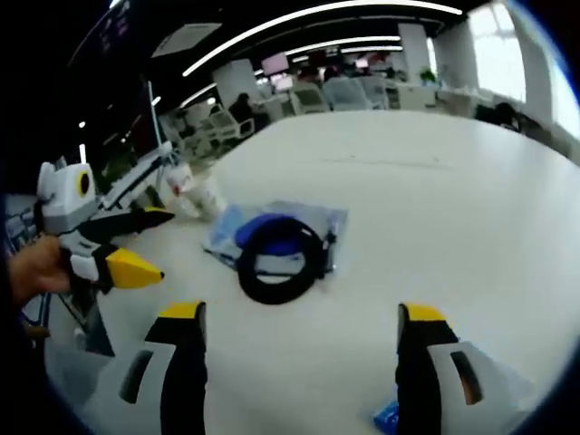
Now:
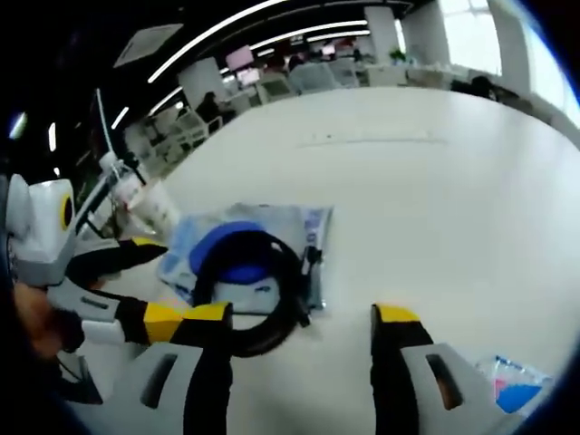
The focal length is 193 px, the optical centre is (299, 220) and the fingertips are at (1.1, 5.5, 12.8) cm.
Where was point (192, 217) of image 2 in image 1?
[237, 205]
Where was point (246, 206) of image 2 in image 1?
[285, 202]
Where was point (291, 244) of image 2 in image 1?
[316, 230]
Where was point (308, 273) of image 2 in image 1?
[327, 249]
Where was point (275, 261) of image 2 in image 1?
[304, 241]
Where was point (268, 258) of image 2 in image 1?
[299, 239]
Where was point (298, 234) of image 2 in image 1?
[322, 224]
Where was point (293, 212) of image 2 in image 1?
[319, 210]
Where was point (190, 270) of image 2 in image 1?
[235, 244]
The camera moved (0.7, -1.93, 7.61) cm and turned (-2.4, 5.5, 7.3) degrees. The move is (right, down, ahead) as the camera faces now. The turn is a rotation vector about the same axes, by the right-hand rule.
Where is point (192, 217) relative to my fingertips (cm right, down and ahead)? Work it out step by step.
Same point in image 1: (237, 205)
Lens distortion: too large to triangulate
Depth by eye ≈ 24.5 cm
Right of the camera ≈ -15.2 cm
Down from the camera ≈ -0.6 cm
From the fingertips = (right, down, depth) - fingertips = (-15.2, -0.6, 24.5) - (1.1, 5.5, 12.8) = (-16.3, -6.1, 11.7) cm
Between the fingers? no
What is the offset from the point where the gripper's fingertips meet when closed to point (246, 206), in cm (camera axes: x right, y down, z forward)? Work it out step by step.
Same point in image 1: (285, 202)
Lens distortion: too large to triangulate
Depth by eye ≈ 22.9 cm
Right of the camera ≈ -6.4 cm
Down from the camera ≈ -1.8 cm
From the fingertips = (right, down, depth) - fingertips = (-6.4, -1.8, 22.9) - (1.1, 5.5, 12.8) = (-7.5, -7.3, 10.1) cm
Between the fingers? no
